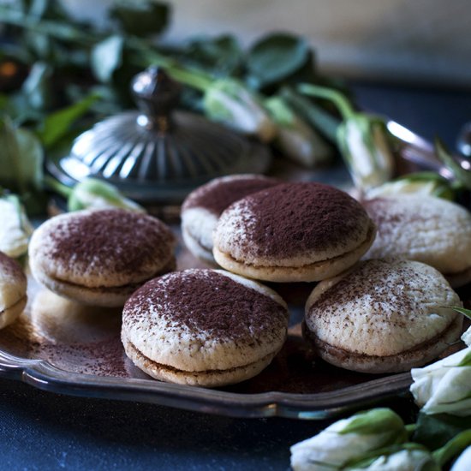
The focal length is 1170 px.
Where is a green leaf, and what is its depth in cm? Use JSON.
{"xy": [277, 57], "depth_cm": 60.3}
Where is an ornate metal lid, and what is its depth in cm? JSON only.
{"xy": [157, 146], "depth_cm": 50.0}
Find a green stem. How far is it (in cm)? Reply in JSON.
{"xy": [173, 68], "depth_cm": 57.4}
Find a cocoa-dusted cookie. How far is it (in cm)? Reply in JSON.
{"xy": [204, 327], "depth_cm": 35.8}
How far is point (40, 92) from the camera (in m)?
0.582
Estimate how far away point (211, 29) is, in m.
0.799
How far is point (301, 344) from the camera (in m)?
0.387
